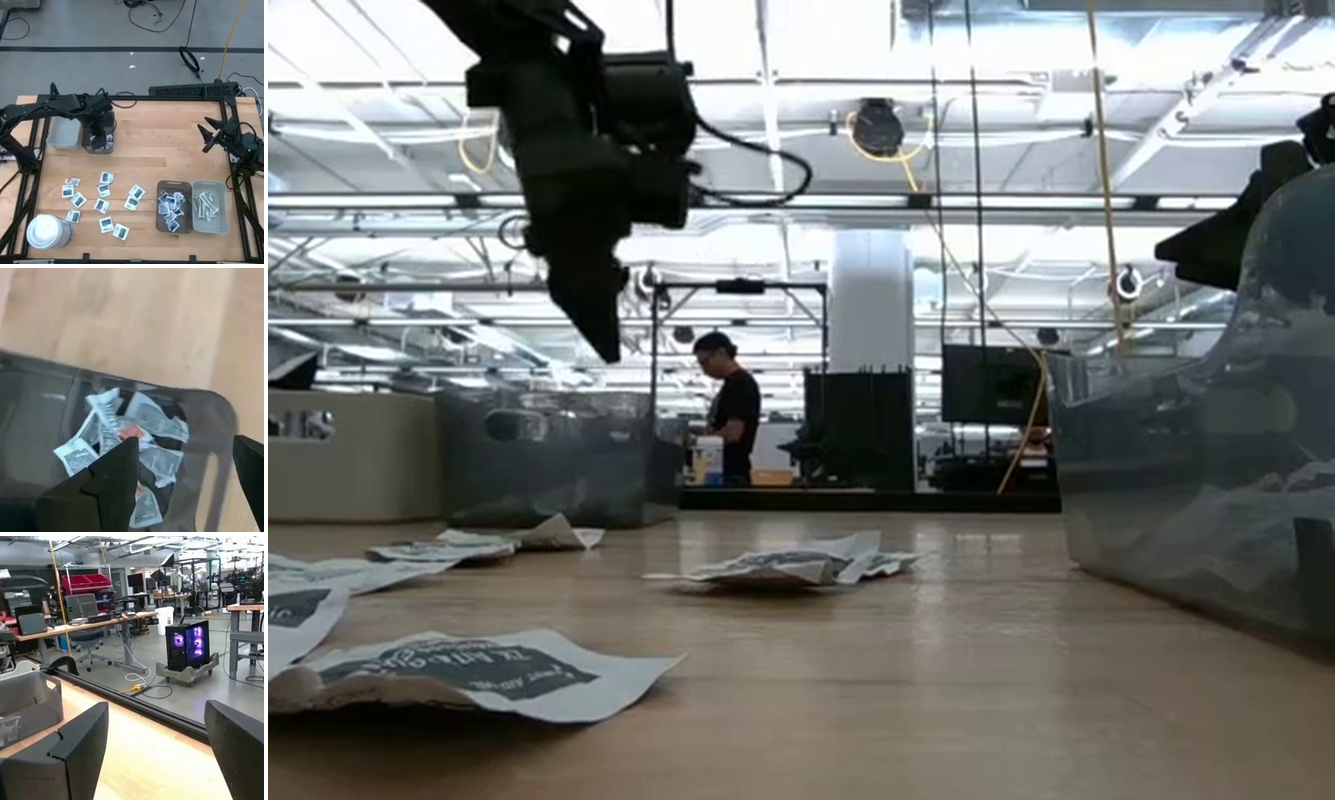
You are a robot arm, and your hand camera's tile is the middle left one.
The square white packets near (161,462), left of the hand or right of it? -> Left.
After a 46 millimeters push forward along its pointing axis, is the end effector still shy of the square white packets near (161,462)? True or false? -> True.
